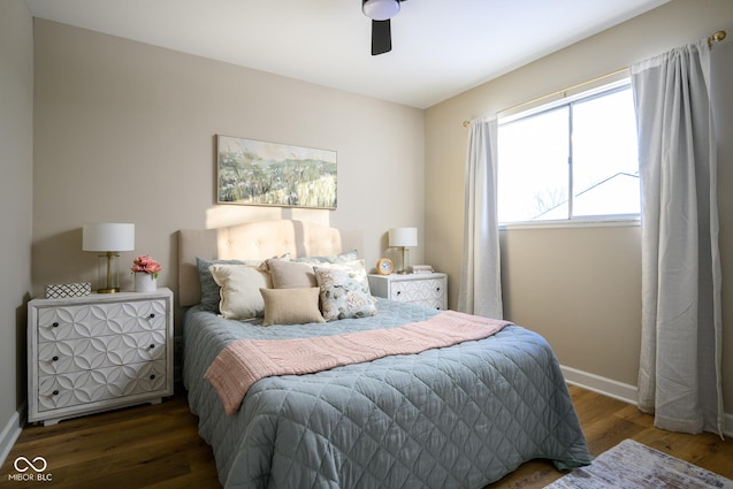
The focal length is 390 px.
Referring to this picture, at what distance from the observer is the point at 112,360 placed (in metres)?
2.41

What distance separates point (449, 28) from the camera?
2.70m

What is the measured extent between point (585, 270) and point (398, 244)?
1.63m

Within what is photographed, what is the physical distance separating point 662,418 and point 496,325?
1158 mm

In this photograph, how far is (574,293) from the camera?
9.64 feet

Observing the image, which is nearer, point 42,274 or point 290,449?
point 290,449

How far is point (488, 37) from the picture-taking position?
2.82 metres

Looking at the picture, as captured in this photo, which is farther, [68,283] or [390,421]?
[68,283]

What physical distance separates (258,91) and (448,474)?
3.13 m

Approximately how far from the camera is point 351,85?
368 cm

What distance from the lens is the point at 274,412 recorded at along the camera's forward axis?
1.22 metres

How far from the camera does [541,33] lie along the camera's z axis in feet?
9.14

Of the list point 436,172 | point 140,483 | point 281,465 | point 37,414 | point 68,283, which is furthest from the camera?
point 436,172

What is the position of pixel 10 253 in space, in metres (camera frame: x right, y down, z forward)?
(-1.95, 0.05, 2.11)

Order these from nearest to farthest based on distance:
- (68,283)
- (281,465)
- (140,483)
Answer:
(281,465), (140,483), (68,283)

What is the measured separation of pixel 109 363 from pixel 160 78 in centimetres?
207

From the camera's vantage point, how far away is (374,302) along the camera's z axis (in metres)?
2.99

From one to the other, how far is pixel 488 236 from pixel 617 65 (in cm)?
155

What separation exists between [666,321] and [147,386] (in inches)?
129

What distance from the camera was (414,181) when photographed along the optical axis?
4266mm

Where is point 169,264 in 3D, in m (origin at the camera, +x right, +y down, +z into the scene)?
(-1.52, 0.15, 2.97)

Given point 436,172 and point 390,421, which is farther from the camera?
point 436,172

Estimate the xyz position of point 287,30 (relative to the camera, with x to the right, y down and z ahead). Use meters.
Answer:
(-0.56, -1.50, 2.71)
